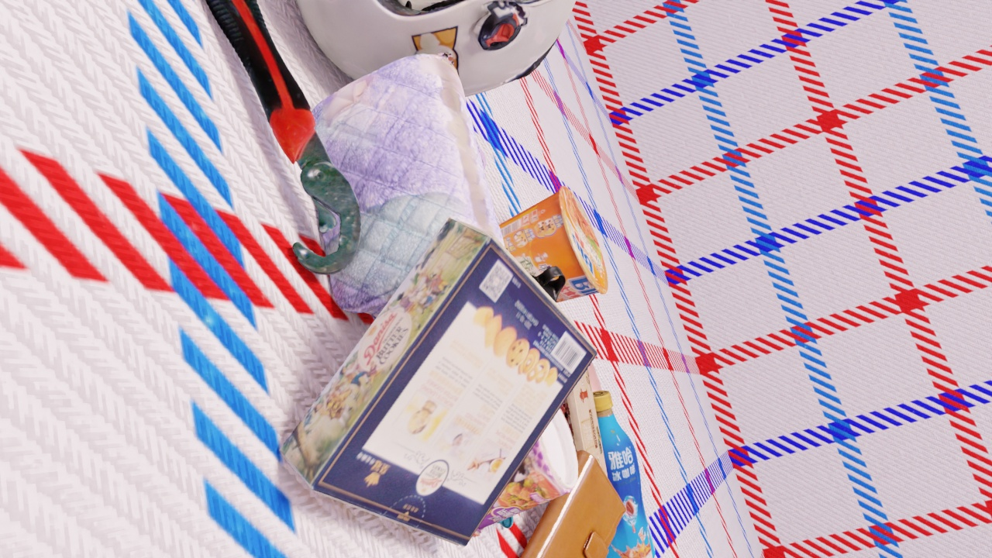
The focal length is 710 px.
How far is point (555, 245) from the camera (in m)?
0.881
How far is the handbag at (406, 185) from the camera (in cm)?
56.2
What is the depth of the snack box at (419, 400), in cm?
48.8
